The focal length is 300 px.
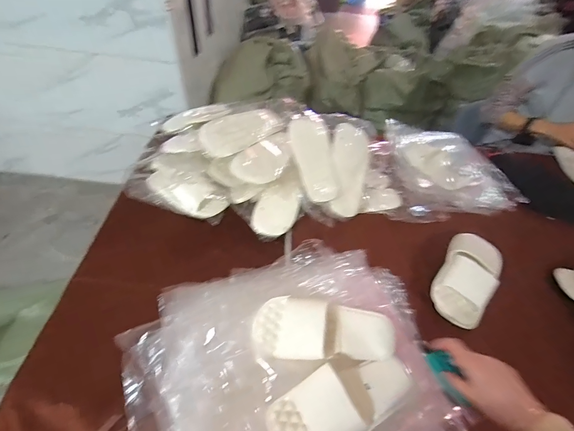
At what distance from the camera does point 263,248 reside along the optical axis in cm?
71.9

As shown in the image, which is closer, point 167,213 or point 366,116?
point 167,213

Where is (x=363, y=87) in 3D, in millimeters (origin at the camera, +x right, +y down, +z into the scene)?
(449, -753, 1780)

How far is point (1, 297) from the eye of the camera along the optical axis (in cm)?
131.1

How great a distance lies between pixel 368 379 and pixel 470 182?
0.680m

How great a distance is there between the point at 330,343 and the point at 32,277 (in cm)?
173.3

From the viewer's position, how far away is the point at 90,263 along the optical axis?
0.645 m

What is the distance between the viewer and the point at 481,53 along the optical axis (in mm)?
1916

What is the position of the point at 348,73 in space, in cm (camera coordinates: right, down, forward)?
(39.4, -90.5, 193.1)

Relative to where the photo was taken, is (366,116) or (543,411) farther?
(366,116)

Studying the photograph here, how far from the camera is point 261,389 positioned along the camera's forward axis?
483 millimetres

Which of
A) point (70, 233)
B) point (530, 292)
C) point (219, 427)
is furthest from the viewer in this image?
point (70, 233)

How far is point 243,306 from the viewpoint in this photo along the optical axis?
562 millimetres

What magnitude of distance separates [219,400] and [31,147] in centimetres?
199.6

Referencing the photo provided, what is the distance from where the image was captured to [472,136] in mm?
1311

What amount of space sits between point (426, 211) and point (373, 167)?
0.618ft

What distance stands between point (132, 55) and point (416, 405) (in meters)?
1.563

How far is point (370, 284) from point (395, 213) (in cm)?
26.7

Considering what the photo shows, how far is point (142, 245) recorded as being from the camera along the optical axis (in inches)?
27.31

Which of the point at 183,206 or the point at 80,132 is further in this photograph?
the point at 80,132

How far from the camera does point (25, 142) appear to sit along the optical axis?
67.96 inches

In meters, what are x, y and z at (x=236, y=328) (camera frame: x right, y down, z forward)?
(-0.090, 0.200, 0.534)

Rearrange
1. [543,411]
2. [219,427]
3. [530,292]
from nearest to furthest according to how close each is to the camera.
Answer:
[543,411]
[219,427]
[530,292]
